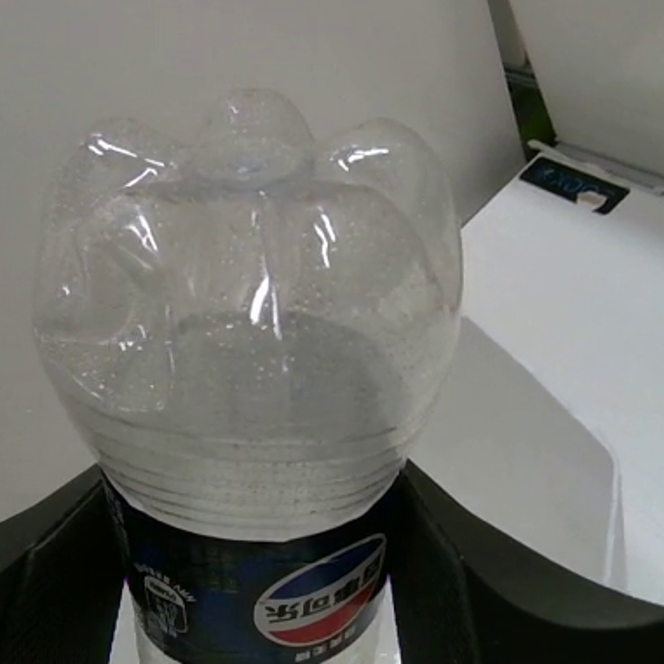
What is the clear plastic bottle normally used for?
Holding a drink
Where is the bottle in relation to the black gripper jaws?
The bottle is between the black gripper jaws.
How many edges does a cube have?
12 edges
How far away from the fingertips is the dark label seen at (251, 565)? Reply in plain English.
The distance separating the dark label seen at (251, 565) from the fingertips is 0.039 metres.
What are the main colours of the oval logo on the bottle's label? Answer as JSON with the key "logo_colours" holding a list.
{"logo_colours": ["blue", "white", "red"]}
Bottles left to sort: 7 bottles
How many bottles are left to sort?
7 bottles
